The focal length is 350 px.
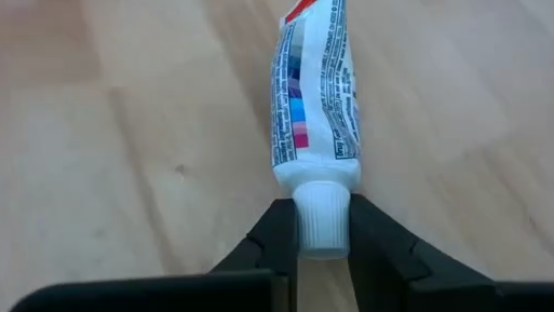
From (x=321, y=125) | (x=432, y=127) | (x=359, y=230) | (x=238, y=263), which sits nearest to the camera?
(x=238, y=263)

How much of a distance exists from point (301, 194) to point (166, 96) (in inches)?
2.73

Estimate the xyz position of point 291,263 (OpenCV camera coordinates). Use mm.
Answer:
(3, 20, 66)

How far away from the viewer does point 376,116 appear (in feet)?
0.436

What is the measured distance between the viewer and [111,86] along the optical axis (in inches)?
5.33

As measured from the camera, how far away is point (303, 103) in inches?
4.27

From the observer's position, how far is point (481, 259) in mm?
113

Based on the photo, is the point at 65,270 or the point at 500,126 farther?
the point at 500,126

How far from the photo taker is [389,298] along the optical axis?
0.222 feet

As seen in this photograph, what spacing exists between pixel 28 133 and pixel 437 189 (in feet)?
0.484

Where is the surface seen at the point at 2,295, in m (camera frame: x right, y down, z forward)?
(-0.081, 0.041, 0.107)

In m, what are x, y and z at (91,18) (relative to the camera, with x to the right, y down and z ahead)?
(-0.078, -0.058, 0.148)

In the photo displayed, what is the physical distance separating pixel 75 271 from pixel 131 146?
0.142 ft

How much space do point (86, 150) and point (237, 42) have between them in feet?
0.231

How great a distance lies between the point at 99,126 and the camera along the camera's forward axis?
0.129 metres

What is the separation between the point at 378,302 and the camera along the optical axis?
0.074 metres

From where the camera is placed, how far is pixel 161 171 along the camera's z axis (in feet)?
0.403

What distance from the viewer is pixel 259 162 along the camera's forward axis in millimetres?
125

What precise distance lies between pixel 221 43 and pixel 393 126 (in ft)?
0.253

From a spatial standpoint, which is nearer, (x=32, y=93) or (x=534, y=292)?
(x=534, y=292)

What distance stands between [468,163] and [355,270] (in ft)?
0.221

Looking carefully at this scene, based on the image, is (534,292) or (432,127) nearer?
(534,292)

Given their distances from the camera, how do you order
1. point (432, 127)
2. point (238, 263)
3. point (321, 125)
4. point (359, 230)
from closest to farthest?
point (238, 263)
point (359, 230)
point (321, 125)
point (432, 127)
